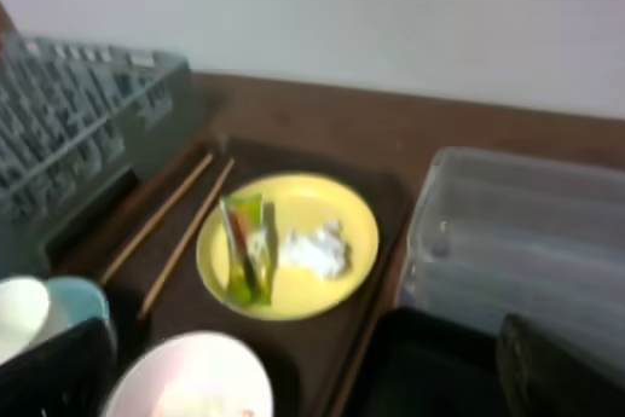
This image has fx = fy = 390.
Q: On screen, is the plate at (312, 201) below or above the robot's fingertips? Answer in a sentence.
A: The plate at (312, 201) appears above the robot's fingertips in the picture.
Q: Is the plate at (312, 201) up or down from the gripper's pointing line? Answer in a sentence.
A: For pointing at the plate at (312, 201), the required vertical shift in the end effector's frame is down.
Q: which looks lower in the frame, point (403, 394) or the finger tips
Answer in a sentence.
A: In the frame, point (403, 394) appears lower than the finger tips.
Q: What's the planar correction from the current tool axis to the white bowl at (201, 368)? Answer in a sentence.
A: Adjust 7.8 cm to the left and 17.9 cm down.
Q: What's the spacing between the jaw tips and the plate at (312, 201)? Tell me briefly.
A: About 36.3 cm.
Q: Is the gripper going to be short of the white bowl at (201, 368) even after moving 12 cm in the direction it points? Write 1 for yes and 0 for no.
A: 1
